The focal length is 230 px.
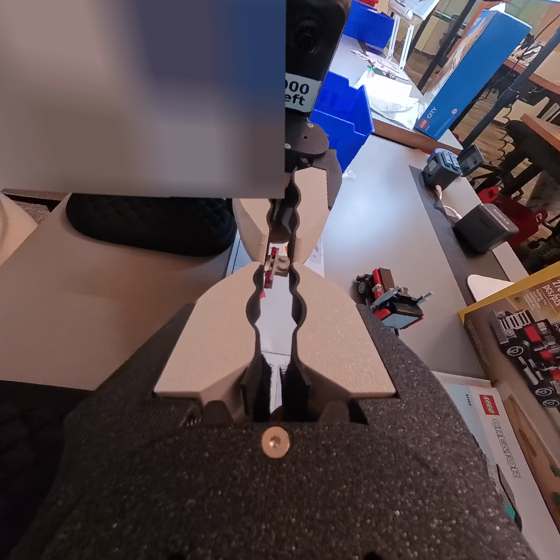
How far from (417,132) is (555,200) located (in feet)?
7.707

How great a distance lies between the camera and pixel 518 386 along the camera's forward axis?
26.3 cm

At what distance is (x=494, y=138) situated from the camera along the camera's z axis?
3680 mm

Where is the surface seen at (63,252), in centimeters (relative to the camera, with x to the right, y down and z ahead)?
(-22.3, -2.8, 24.2)

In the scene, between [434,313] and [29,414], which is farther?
[434,313]

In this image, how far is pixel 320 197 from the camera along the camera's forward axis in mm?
172

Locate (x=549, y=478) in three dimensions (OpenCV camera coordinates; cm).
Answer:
(26.3, 19.4, 22.9)

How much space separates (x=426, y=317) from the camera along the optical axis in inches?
12.81

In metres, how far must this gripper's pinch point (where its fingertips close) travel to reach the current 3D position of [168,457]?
0.109

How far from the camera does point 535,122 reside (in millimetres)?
1467

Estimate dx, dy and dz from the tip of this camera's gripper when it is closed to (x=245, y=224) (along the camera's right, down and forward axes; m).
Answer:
(-0.021, -0.028, 0.008)

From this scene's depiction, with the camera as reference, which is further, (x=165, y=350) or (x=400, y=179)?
(x=400, y=179)

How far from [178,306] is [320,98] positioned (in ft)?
1.729

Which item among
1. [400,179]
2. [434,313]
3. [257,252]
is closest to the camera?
[257,252]

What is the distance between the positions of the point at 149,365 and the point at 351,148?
1.424ft

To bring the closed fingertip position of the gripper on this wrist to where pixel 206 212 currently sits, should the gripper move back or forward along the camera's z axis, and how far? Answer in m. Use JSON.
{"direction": "forward", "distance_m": 0.153}

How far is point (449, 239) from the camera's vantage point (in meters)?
0.449

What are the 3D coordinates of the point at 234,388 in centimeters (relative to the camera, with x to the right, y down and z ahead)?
(-1.3, 3.2, 6.8)

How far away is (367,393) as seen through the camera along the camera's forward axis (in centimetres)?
6.4

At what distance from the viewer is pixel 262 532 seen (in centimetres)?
3.9

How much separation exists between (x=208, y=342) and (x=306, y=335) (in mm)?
33

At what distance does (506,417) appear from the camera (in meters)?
0.269

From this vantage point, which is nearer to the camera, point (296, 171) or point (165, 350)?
point (165, 350)

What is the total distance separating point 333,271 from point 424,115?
58.7 centimetres

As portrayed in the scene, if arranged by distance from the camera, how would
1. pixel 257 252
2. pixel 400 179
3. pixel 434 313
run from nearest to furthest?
pixel 257 252 → pixel 434 313 → pixel 400 179

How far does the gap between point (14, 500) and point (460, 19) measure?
4.845 meters

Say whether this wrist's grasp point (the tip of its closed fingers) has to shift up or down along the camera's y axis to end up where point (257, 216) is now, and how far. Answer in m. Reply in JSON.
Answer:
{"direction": "up", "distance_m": 0.033}
